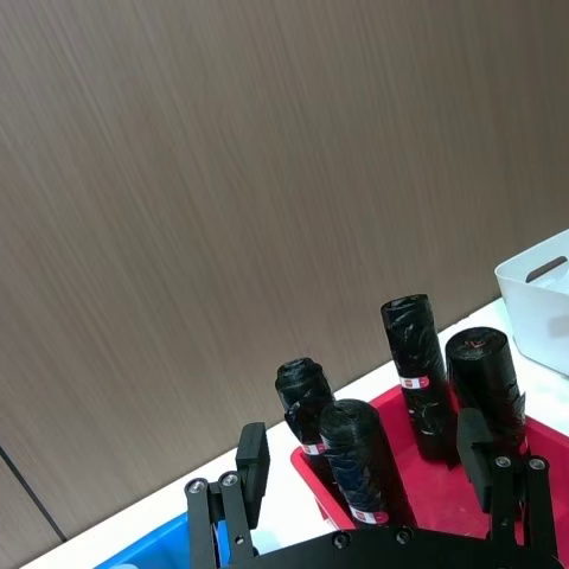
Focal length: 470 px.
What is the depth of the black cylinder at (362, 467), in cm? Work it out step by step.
True size ~ 4.1 cm
Edges: (335, 478), (393, 457)
Apparent size = sqrt((393 - 335)**2 + (478 - 457)**2) = 62 px
Depth = focal length * true size / apparent size = 470 * 4.1 / 62 = 31.1 cm
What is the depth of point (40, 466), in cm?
48.8
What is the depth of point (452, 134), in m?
0.646
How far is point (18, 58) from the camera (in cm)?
41.9
